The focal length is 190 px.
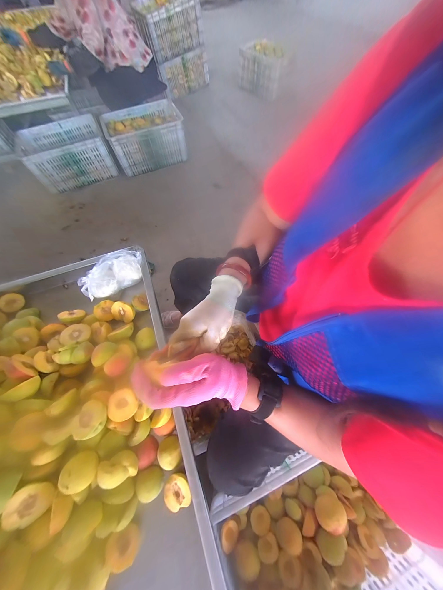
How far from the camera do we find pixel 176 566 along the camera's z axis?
355 millimetres

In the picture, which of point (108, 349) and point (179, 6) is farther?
point (179, 6)

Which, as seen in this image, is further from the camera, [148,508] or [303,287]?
[148,508]

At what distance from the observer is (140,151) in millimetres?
1348

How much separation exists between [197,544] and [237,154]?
2.251m

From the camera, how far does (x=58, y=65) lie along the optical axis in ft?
3.944

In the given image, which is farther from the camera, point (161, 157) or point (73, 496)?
point (161, 157)

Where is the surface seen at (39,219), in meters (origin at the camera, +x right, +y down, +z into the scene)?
(-1.149, -0.475, 1.213)

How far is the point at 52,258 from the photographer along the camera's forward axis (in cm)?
117.7

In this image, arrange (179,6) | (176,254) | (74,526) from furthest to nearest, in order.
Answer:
(179,6) > (176,254) > (74,526)

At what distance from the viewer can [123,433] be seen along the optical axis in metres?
0.400

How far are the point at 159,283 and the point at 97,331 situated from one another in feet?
1.879

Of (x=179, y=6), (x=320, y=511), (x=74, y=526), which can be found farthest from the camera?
(x=179, y=6)

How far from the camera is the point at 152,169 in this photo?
1.471 metres

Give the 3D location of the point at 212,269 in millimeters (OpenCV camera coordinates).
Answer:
(-24, -69, 524)

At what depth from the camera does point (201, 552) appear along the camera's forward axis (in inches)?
14.49

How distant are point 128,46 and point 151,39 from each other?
529 mm

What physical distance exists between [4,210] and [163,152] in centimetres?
108.4

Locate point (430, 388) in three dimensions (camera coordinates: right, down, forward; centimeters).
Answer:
(15.3, 6.9, 14.0)

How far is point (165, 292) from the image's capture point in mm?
1047

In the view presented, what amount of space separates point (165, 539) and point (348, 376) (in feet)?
1.602

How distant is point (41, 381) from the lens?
431 millimetres

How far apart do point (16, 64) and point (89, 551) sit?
8.268ft
